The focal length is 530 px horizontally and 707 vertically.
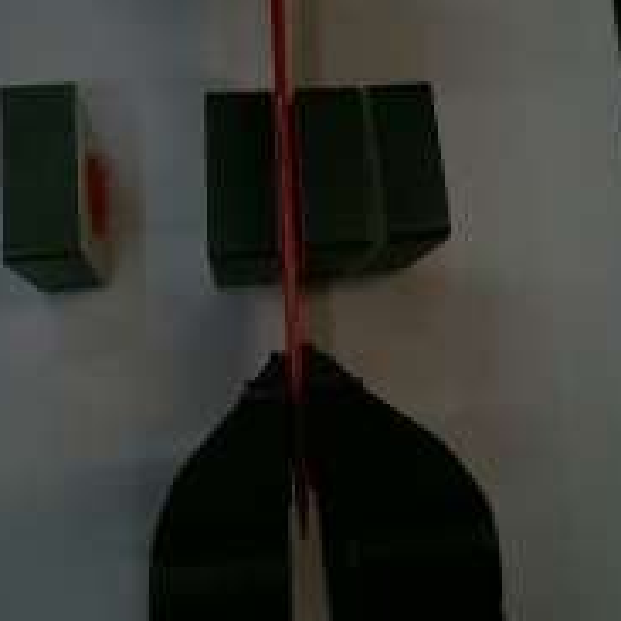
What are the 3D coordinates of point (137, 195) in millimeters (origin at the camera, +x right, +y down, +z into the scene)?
(-55, -28, 164)

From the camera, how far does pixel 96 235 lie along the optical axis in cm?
14.6

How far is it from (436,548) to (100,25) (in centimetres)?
15.8

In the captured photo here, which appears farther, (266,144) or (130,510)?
(130,510)

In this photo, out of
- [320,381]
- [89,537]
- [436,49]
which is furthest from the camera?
[436,49]

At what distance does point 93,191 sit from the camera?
14.3cm

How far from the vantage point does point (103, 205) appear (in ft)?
0.512

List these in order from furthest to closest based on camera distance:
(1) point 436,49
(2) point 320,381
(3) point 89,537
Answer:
(1) point 436,49 > (3) point 89,537 > (2) point 320,381

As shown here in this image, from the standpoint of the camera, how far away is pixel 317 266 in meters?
0.147

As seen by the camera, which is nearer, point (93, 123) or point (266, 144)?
point (266, 144)

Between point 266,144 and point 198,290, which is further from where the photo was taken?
point 198,290

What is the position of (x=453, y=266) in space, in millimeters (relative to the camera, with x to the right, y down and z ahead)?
(47, -11, 178)

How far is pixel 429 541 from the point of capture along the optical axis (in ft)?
0.243

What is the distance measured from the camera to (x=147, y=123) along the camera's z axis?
6.54 inches

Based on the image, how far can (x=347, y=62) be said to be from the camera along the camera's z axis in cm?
17.8

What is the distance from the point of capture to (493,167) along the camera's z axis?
0.600ft

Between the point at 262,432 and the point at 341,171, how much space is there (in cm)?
5.9

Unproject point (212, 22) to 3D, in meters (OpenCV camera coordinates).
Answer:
(-0.033, -0.072, 0.172)

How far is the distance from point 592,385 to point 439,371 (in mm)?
54

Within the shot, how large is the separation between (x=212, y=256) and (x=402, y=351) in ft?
0.238

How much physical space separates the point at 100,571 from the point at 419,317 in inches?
4.55

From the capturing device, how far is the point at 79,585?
0.496ft

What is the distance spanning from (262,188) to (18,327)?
0.280ft
